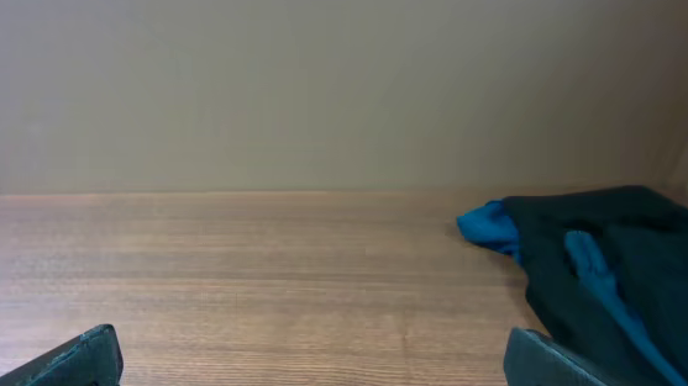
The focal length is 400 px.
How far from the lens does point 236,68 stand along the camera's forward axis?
1.770 ft

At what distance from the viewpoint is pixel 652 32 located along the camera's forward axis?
0.531 m

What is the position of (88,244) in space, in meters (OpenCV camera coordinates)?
(-0.324, 0.066, 0.487)

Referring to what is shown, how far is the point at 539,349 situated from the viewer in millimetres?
84

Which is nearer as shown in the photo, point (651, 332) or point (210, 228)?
point (651, 332)

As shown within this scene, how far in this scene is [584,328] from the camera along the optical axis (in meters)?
0.327

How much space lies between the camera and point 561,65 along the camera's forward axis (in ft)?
1.800

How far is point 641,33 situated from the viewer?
1.744 ft

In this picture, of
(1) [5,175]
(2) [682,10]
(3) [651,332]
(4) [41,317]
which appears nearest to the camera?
(3) [651,332]

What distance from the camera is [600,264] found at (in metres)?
0.381

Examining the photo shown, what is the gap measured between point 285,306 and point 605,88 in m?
0.516

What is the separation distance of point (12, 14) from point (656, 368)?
76.7 centimetres

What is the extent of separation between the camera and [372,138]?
59.2 cm

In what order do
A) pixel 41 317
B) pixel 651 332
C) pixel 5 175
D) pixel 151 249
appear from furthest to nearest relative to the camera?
pixel 5 175 → pixel 151 249 → pixel 41 317 → pixel 651 332

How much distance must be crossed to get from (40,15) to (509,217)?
0.650 metres

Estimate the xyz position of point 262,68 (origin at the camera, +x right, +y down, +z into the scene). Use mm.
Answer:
(-111, -169, 540)

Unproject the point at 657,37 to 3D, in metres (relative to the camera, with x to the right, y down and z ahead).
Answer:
(0.400, -0.199, 0.534)

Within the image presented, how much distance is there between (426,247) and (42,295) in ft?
1.395

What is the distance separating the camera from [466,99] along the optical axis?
56.7 cm

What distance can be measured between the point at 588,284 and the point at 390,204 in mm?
278

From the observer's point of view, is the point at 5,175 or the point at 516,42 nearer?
the point at 516,42

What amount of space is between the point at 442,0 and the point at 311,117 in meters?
0.225

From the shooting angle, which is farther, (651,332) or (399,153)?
(399,153)
